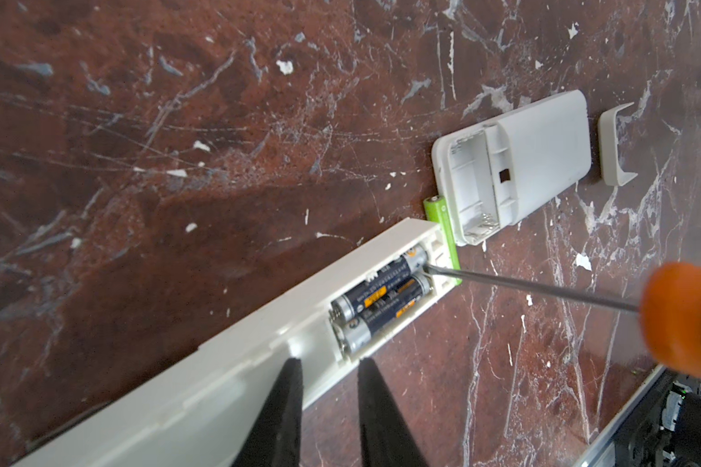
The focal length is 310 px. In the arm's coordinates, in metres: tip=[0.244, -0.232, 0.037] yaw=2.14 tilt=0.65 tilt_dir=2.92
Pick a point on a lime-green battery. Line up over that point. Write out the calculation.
Lime-green battery: at (435, 205)
Spot straight below the gripper: (313, 364)
Offset right in the picture ≈ 0.072 m
Offset up in the picture ≈ 0.048 m
Picture right, in the arm's axes = (cos(yaw), sin(yaw)) = (cos(2.14), sin(2.14)) = (-0.539, 0.842)
Picture up, in the arm's axes = (-sin(yaw), cos(yaw)) = (-0.842, -0.539)
Move = offset right · picture right + offset up · picture up = 0.072 · (-0.539, 0.842) + 0.048 · (-0.842, -0.539) = (-0.079, 0.035) m
Target = tip + move = (0.244, -0.232) + (-0.079, 0.035) = (0.165, -0.197) m
Length of the move = √((-0.079)² + 0.035²) = 0.086 m
Already lined up (within 0.02 m)? 0.086 ≥ 0.02, so no
